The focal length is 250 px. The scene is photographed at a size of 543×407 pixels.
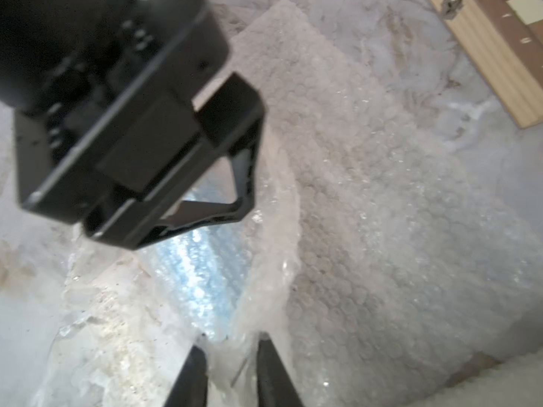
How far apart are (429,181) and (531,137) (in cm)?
9.3

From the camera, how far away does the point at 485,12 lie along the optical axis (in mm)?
236

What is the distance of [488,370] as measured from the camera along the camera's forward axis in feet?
0.583

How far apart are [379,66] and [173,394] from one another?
281 mm

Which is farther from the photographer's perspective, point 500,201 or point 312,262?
point 500,201

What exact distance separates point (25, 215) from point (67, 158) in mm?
213

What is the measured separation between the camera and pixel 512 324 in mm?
197

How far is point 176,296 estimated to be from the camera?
179 mm

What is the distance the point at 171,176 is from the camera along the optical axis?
0.072 m

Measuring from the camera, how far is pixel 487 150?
0.769 ft

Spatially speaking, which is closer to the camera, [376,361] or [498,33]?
[376,361]

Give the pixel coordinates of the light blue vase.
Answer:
(202,276)

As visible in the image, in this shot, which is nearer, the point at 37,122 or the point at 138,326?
the point at 37,122

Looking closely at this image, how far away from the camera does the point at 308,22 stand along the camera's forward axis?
263 millimetres

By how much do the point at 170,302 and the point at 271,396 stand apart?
0.138m

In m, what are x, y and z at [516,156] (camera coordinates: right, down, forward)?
(0.193, -0.035, 0.234)

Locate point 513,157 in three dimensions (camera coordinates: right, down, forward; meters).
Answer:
(0.190, -0.034, 0.234)

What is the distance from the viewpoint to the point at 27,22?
0.161ft
